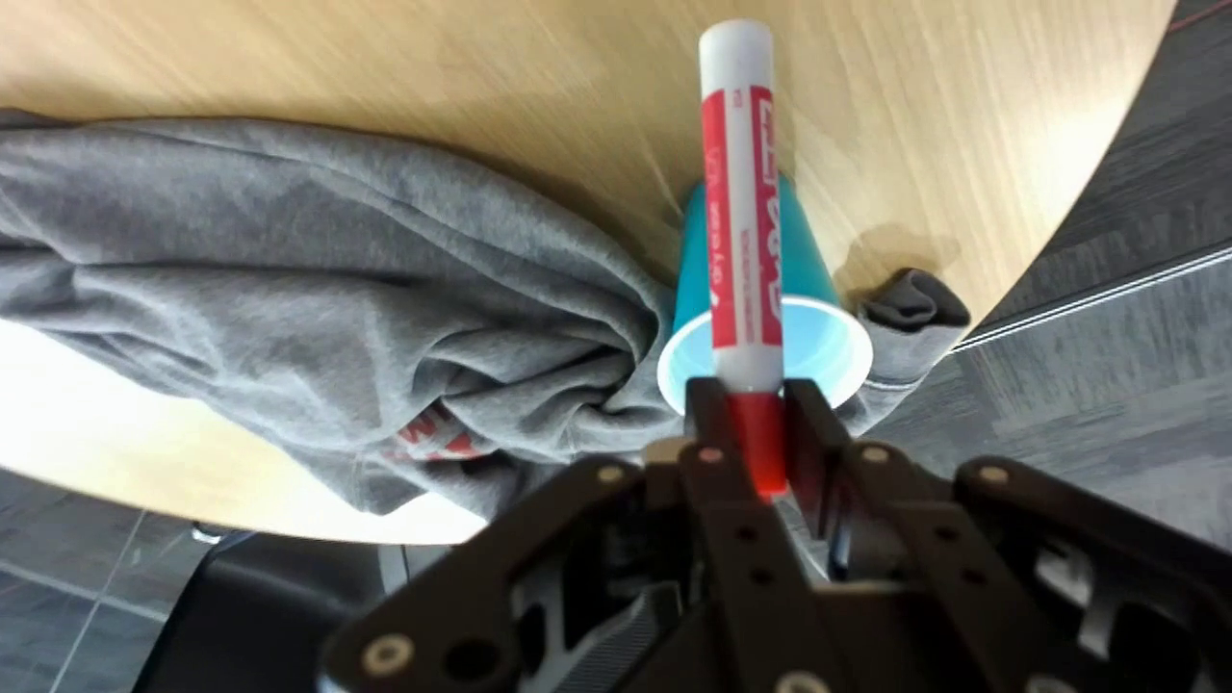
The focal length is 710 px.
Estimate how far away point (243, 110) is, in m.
0.354
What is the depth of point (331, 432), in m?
0.433
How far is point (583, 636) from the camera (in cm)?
11.4
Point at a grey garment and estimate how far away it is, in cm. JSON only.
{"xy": [322, 280], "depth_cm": 38.5}
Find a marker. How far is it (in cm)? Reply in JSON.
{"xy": [737, 41], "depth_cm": 16.6}
